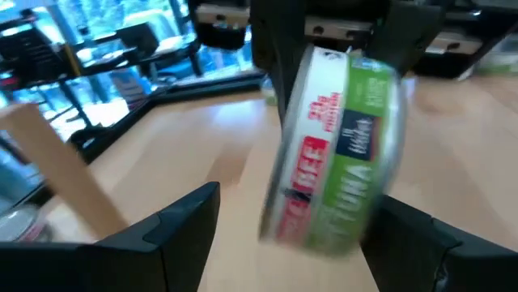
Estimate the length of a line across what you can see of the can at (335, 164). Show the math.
Real size ≈ 6.5 cm
Edge pixels: (315, 251), (361, 56)
Size in the image = √((361 − 315)² + (251 − 56)²) = 200 px
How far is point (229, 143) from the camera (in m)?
0.387
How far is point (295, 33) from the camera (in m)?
0.134
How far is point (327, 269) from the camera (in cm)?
19.6
